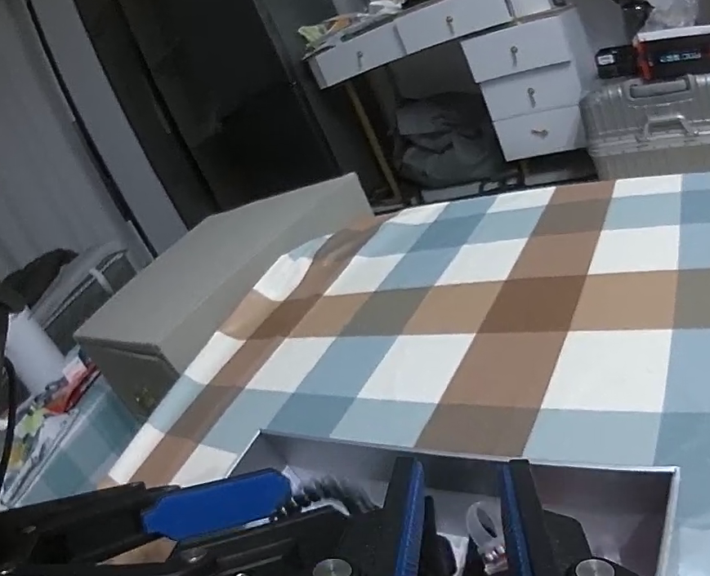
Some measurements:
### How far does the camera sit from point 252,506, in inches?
Around 6.9 in.

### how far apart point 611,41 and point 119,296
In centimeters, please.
Around 177.5 cm.

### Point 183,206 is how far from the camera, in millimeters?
Around 2858 mm.

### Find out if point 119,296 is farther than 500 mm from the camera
Yep.

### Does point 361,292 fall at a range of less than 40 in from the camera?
Yep.

